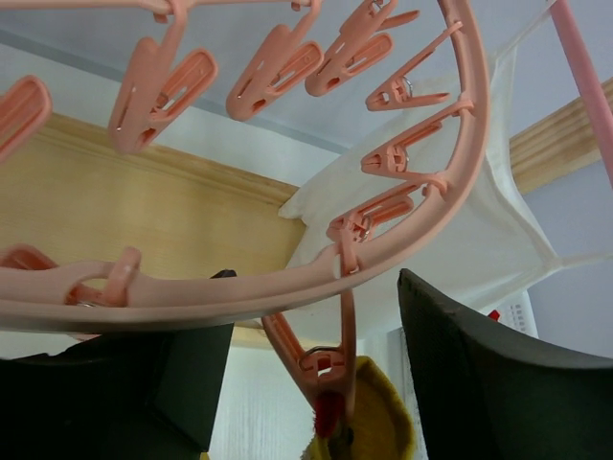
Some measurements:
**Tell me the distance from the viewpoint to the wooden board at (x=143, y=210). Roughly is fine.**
The depth is 0.49 m.

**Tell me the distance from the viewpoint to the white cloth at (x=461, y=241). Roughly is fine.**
The depth is 0.30 m.

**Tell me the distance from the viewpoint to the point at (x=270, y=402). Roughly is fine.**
The depth is 0.49 m.

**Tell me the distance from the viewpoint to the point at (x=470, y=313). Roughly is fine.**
The depth is 0.10 m.

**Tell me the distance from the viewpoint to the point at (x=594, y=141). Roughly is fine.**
The depth is 0.25 m.

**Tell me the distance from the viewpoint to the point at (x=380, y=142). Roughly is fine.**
The depth is 0.41 m.

